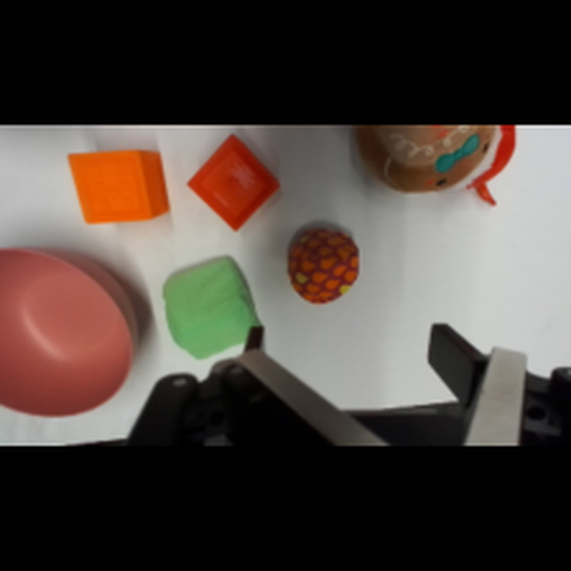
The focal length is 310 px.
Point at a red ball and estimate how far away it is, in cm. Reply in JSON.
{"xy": [322, 263], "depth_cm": 26.7}
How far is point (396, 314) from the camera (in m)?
0.35
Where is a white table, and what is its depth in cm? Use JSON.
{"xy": [396, 294], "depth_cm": 34.3}
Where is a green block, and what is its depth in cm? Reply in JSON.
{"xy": [210, 307], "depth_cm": 30.1}
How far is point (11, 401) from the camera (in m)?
0.31
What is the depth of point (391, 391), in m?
0.39
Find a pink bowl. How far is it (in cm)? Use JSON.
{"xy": [57, 332], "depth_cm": 33.9}
